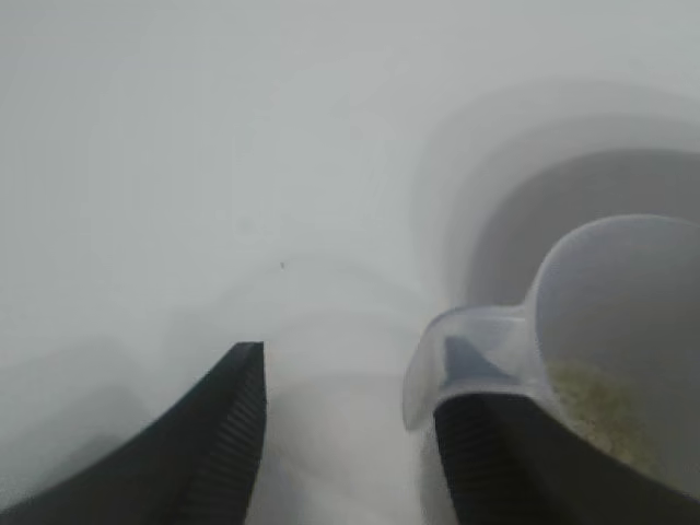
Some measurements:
**Where along the depth axis is the spot at [244, 406], counting from the camera?**
Looks like 100 millimeters.

**Quick one: depth of the spot at [162, 225]?**
221 millimeters, roughly.

**Is the separation between the spot at [347, 44] and the camera under 700 millimeters? (yes/no)**
Yes

**Find the distance between the spot at [539, 470] and the spot at [311, 118].**
Roughly 221 millimeters.

**i need the depth for the spot at [311, 118]**
Maybe 269 millimeters.

**Judging from the image, how far is the spot at [231, 469] from the spot at [347, 44]?**
Approximately 263 millimeters.

